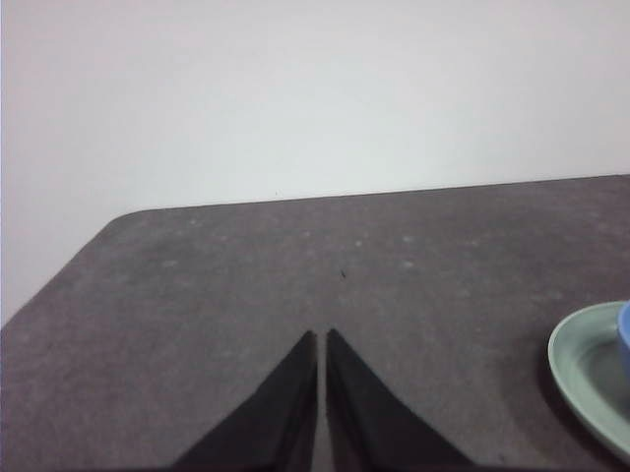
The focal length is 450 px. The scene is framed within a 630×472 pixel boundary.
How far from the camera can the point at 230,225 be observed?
651 millimetres

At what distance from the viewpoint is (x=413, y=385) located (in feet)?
1.10

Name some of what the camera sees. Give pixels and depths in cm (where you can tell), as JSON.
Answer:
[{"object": "desk", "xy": [247, 284], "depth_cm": 48.8}, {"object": "blue bowl", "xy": [625, 339]}]

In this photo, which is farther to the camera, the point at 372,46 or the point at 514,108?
the point at 514,108

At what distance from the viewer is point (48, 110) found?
2.155 ft

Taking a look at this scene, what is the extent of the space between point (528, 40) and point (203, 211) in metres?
0.56

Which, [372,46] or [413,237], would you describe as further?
[372,46]

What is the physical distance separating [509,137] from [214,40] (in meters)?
0.48

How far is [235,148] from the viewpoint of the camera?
2.292 feet

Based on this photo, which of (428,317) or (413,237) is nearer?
(428,317)

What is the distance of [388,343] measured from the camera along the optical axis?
0.38m

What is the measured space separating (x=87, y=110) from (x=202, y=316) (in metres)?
0.41

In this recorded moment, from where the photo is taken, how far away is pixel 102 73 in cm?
64.4

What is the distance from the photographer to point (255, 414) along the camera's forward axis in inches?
3.17

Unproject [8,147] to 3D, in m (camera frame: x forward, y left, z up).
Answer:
(0.670, 0.469, 0.134)

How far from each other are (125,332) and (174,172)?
1.146 ft

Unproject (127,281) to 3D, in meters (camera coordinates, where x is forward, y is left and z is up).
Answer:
(0.509, 0.221, -0.051)

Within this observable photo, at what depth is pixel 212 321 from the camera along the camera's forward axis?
16.86 inches
